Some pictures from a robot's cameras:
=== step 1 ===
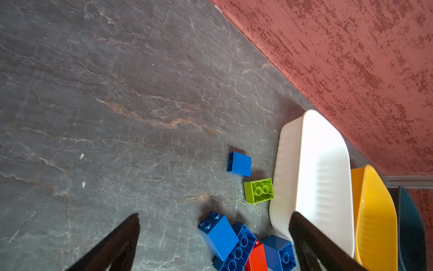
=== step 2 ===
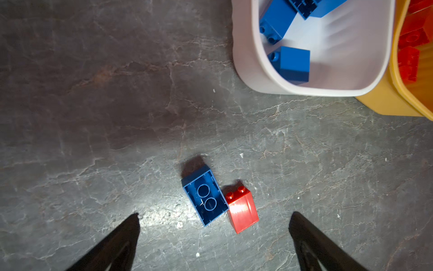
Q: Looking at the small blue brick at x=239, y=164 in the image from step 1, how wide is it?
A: around 0.041 metres
